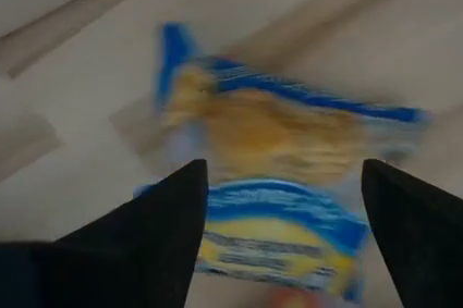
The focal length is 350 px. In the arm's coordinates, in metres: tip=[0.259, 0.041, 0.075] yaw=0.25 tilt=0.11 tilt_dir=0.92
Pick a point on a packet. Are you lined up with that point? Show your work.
Packet: at (277, 138)
Where the gripper would land: (271, 128)
Error right in the image ~ 0.003 m
Error up in the image ~ -0.004 m
Image right, in the arm's axes = (cos(yaw), sin(yaw)) = (cos(0.25), sin(0.25)) = (0.969, 0.247)
Image up, in the arm's axes = (-sin(yaw), cos(yaw)) = (-0.247, 0.969)
Move = error right * image right + error up * image up = 0.003 * (0.969, 0.247) + (-0.004) * (-0.247, 0.969) = (0.004, -0.003) m
Goal = tip + move = (0.259, 0.041) + (0.004, -0.003) = (0.263, 0.038) m
Length of the move = sqrt(0.004**2 + (-0.003)**2) = 0.005 m
Lined up (within 0.02 m)? 0.005 < 0.02, so yes
